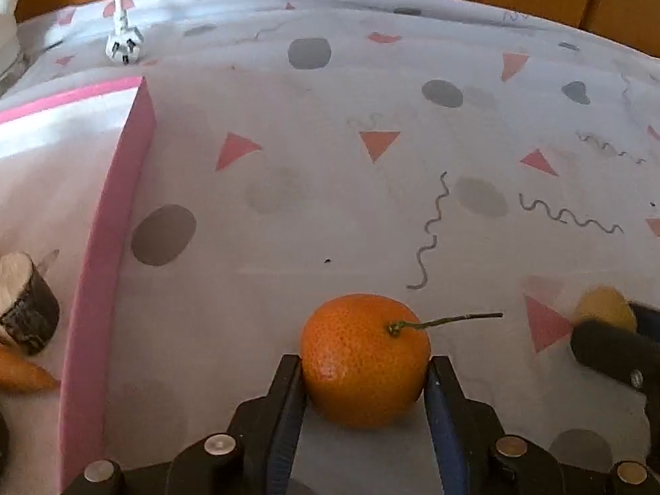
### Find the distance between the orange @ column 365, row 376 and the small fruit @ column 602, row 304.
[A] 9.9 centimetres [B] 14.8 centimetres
A

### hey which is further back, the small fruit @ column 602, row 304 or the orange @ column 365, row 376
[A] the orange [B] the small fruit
B

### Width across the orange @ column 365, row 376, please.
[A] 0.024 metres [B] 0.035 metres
B

